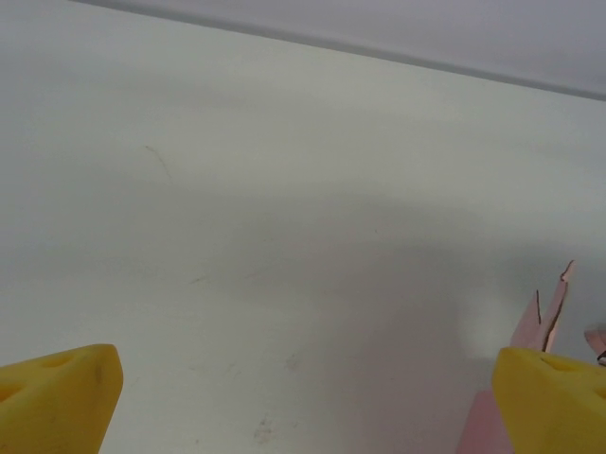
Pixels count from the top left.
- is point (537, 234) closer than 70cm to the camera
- Yes
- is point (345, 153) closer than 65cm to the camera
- Yes
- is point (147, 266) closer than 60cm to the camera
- Yes
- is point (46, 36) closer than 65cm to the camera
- Yes
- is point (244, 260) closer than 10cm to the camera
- No
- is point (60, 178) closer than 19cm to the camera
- No
